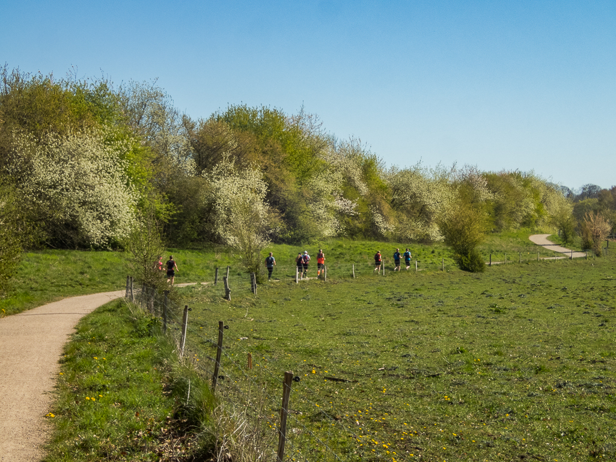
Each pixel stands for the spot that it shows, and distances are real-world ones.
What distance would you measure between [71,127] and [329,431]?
109ft

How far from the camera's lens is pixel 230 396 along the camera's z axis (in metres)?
8.52

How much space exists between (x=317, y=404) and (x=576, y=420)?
501cm

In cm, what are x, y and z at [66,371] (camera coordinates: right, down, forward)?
(-519, 302, 1022)

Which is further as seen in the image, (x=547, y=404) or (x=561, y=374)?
(x=561, y=374)

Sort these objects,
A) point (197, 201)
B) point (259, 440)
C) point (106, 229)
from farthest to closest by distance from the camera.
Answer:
point (197, 201), point (106, 229), point (259, 440)

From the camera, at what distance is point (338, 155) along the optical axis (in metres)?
64.6

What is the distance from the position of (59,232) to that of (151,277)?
18.4 metres

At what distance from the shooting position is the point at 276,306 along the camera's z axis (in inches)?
949

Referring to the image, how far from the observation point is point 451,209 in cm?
4734

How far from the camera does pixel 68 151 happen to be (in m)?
33.0

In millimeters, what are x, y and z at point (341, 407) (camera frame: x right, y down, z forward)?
(701, 3681, 9914)

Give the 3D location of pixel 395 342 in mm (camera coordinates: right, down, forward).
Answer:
(2967, 3780, 16094)

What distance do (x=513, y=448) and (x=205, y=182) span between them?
40.1 metres

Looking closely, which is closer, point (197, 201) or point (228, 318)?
point (228, 318)

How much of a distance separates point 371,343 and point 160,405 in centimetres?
897

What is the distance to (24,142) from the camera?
101 feet

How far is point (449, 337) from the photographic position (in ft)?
54.9

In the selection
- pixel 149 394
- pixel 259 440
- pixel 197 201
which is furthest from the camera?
pixel 197 201

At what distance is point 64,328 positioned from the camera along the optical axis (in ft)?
48.6

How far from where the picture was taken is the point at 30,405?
8.24 meters

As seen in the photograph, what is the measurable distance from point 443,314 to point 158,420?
53.4 feet

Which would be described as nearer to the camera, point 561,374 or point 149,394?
point 149,394
